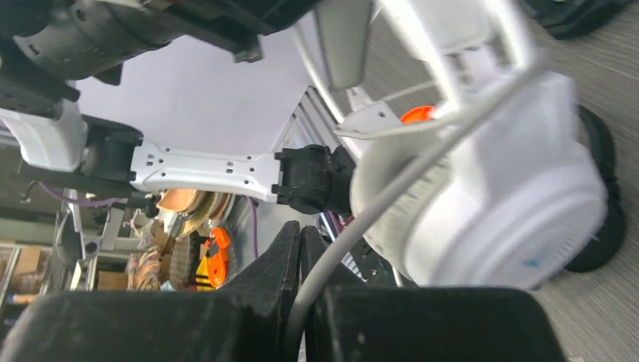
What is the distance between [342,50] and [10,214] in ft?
14.697

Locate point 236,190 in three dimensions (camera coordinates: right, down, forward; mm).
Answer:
(-113, 13, 483)

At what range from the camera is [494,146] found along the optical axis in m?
0.143

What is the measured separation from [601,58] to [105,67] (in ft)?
1.368

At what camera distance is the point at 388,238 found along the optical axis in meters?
0.193

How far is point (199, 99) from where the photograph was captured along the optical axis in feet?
2.358

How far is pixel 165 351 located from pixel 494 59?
0.139 m

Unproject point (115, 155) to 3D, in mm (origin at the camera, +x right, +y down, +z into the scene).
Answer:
(-265, -33, 450)

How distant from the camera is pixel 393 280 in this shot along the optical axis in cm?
47.6

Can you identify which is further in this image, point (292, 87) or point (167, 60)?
point (292, 87)

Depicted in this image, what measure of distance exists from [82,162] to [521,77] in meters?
0.480

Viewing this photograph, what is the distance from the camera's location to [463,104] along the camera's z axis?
0.432 feet

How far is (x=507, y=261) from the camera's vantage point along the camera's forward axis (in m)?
0.161

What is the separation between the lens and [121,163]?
452 mm

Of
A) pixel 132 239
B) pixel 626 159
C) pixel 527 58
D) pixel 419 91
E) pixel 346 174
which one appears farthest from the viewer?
pixel 132 239

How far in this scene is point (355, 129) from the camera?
266 millimetres

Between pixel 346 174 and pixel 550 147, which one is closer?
pixel 550 147

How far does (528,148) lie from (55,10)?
23.8cm

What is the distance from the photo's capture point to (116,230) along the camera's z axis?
78.5 cm

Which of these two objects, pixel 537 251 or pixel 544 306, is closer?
pixel 537 251

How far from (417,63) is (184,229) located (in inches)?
30.20

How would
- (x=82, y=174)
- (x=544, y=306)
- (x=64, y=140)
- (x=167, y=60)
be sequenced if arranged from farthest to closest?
1. (x=167, y=60)
2. (x=82, y=174)
3. (x=64, y=140)
4. (x=544, y=306)

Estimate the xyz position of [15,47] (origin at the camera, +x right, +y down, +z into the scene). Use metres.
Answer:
(-0.179, -0.079, 0.202)
